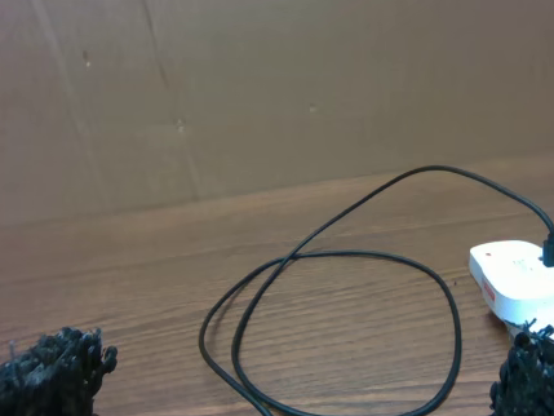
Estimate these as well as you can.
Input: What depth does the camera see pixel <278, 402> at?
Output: About 11.9in.
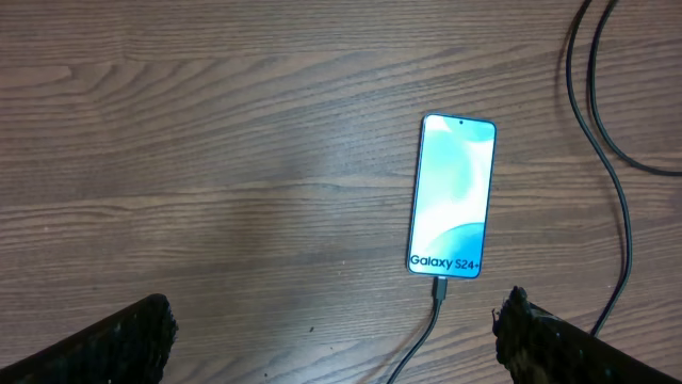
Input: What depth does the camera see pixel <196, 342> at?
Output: About 12.8in.
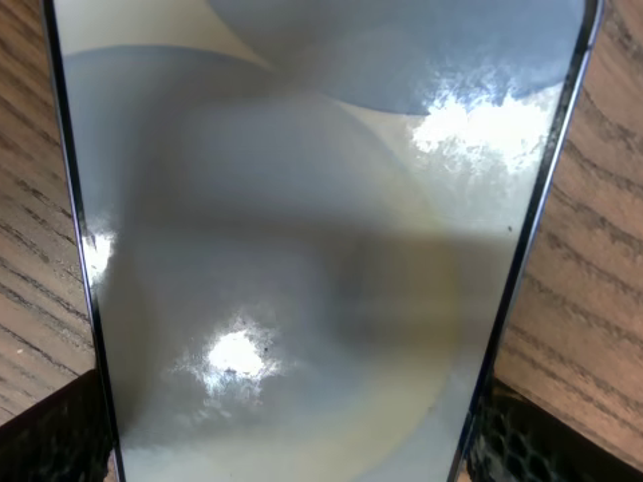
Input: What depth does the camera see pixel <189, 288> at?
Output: About 3.1in.
